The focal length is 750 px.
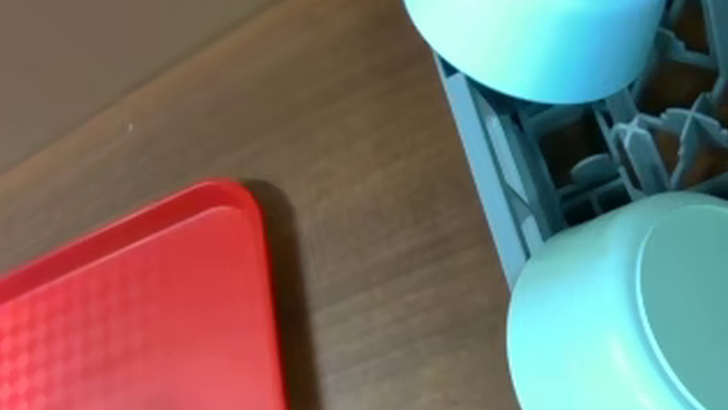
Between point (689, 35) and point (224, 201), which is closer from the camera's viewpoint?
point (689, 35)

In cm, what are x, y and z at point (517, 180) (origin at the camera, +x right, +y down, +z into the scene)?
(6.5, -1.0, 31.0)

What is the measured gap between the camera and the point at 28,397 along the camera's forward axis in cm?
52.6

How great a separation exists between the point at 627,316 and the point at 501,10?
0.136m

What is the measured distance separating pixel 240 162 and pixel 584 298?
0.324 m

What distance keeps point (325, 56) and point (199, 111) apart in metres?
0.105

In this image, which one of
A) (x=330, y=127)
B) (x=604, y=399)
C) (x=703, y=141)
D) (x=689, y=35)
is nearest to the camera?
(x=604, y=399)

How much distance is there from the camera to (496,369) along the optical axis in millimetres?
363

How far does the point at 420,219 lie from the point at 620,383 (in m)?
0.220

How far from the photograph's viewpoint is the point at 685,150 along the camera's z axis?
1.069 feet

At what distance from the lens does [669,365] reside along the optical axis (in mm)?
201

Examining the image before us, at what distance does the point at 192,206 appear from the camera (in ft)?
1.649

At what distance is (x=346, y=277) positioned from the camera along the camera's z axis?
429mm

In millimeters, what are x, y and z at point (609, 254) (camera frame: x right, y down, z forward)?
(75, 15, 222)

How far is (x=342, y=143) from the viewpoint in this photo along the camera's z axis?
18.34 inches

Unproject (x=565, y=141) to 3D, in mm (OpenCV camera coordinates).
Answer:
(103, -32, 376)

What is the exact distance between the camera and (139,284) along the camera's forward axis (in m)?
0.510

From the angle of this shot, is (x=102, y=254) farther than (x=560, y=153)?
Yes

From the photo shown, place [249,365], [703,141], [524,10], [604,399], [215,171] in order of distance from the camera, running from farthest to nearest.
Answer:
1. [215,171]
2. [249,365]
3. [703,141]
4. [524,10]
5. [604,399]

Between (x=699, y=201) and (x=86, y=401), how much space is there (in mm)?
410

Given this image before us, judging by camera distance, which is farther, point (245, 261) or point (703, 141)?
point (245, 261)

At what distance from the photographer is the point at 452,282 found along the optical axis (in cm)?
39.3
